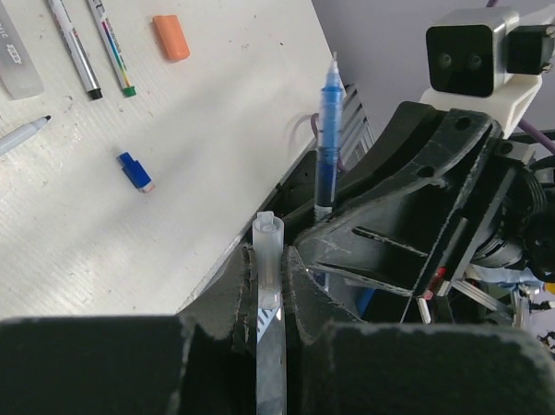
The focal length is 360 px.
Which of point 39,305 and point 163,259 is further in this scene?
point 163,259

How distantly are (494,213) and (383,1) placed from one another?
498mm

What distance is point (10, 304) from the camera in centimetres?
25.3

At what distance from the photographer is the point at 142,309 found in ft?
1.09

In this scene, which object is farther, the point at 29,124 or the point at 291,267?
the point at 29,124

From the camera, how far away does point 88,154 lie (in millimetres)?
299

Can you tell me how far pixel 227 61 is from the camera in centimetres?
42.7

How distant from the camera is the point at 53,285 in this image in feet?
0.90

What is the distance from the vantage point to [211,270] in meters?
0.40

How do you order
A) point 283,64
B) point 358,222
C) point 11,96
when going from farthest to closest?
1. point 283,64
2. point 11,96
3. point 358,222

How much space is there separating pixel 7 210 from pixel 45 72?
0.11m

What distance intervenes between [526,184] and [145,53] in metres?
0.33

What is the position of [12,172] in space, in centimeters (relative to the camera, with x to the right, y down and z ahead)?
(-19.3, -2.5, 25.7)

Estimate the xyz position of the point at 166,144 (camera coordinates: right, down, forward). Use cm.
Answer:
(-11.1, -6.3, 35.9)

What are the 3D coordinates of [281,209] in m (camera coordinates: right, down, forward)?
(0.005, 0.003, 0.487)

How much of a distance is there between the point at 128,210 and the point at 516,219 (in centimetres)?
30.3

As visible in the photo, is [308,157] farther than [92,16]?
Yes

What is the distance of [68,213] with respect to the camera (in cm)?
28.6

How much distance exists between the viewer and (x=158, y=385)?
34 millimetres

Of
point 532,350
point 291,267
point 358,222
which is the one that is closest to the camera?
point 532,350

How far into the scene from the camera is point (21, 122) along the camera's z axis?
26.2 centimetres

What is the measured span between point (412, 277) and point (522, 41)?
13.3 centimetres

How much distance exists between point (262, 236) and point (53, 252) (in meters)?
0.23
